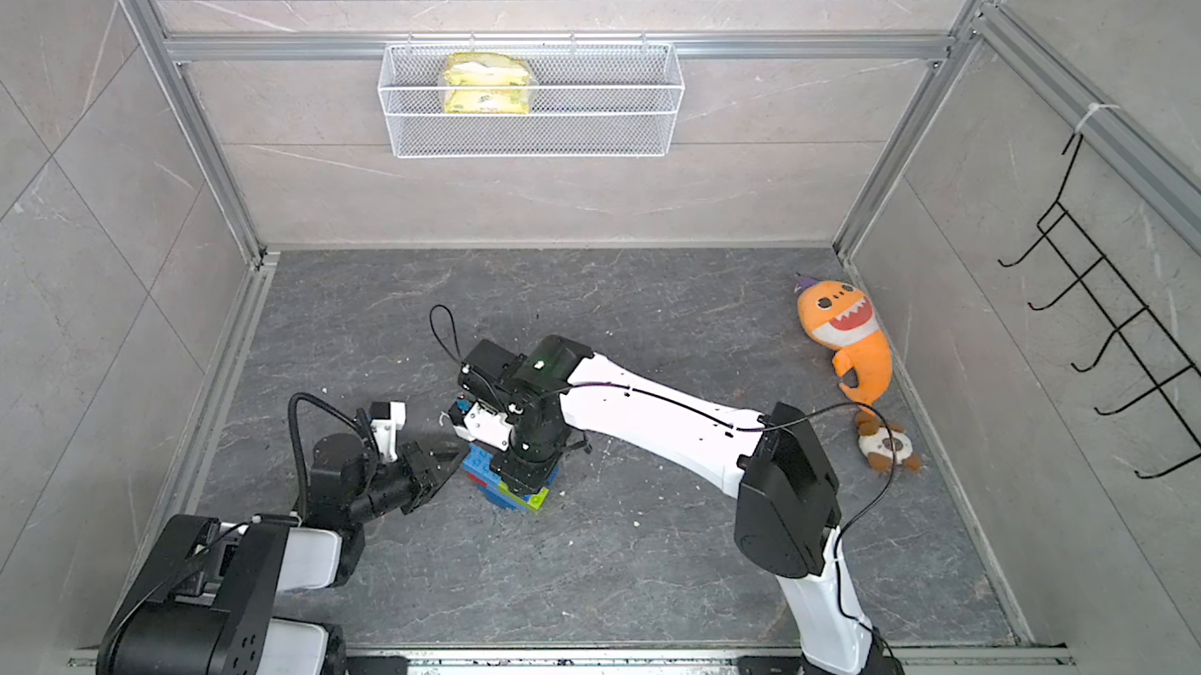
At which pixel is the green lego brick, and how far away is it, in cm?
(534, 501), 83.3 cm
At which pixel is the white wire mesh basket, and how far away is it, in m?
(436, 100), 0.907 m
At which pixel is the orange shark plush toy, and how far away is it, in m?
(840, 316), 1.019 m
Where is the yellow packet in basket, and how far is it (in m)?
(462, 69), 0.882 m
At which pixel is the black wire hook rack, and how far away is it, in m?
(1058, 226), 0.773 m
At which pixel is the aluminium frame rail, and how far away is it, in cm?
(171, 39), 93.0 cm
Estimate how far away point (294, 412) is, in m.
0.762
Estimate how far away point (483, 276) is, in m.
1.191
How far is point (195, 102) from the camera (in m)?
1.008
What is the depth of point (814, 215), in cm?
122.3
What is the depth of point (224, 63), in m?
0.972
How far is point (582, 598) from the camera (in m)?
0.824
